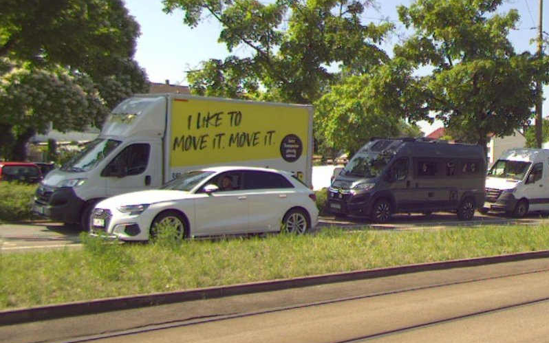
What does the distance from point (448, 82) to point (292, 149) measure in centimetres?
1040

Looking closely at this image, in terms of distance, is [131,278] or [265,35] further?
[265,35]

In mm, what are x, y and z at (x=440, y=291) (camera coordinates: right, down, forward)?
(1977, 1379, 7873)

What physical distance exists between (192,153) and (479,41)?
13720 mm

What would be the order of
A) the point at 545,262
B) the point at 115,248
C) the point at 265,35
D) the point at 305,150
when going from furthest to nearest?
1. the point at 265,35
2. the point at 305,150
3. the point at 545,262
4. the point at 115,248

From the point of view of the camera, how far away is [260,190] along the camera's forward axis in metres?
13.1

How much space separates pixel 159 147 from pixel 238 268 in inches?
331

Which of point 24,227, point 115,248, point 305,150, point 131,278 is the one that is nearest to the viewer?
point 131,278

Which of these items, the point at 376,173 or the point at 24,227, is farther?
the point at 376,173

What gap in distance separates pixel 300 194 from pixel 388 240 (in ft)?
10.5

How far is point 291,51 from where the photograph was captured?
2135cm

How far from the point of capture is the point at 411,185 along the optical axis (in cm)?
2097

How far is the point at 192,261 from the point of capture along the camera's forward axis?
8.50m

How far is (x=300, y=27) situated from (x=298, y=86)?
3430 millimetres

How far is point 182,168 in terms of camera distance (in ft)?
54.2

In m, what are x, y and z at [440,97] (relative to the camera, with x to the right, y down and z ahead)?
(7.11, -3.04, 28.27)

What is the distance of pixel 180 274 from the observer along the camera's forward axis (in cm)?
799

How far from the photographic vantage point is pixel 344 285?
8250 mm

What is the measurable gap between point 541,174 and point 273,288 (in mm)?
19794

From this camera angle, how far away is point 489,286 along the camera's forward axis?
8166 millimetres

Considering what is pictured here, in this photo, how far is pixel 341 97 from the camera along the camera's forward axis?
55.2 metres

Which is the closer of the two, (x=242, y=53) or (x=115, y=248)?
(x=115, y=248)

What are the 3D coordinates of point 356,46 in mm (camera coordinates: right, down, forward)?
(2509, -3678, 20585)
